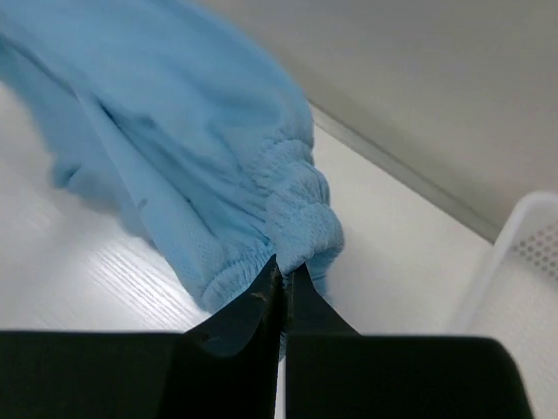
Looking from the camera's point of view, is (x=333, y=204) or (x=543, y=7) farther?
(x=333, y=204)

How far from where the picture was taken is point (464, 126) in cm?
39.9

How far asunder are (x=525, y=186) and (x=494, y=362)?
18.20 inches

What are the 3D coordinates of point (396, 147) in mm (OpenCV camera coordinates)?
(152, -80, 506)

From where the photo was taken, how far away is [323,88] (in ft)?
1.632

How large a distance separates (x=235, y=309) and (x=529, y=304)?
1.575 ft

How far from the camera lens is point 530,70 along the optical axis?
11.86 inches

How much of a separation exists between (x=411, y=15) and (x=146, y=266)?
364 mm

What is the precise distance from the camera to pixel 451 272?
46.7 cm

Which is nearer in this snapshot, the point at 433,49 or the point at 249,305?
the point at 249,305

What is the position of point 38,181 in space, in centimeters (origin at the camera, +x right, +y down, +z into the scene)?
(-27.5, -3.2, 46.7)

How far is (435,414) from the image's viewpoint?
0.029 meters

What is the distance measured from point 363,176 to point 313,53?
16.0 centimetres

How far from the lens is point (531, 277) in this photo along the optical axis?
1.503 ft

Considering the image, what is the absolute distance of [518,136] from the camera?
0.364 metres

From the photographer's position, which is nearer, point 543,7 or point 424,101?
point 543,7

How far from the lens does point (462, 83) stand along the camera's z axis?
0.355 meters

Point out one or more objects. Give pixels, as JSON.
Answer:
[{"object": "white mesh basket", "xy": [541, 296]}, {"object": "gathered waistband", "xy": [295, 200]}]
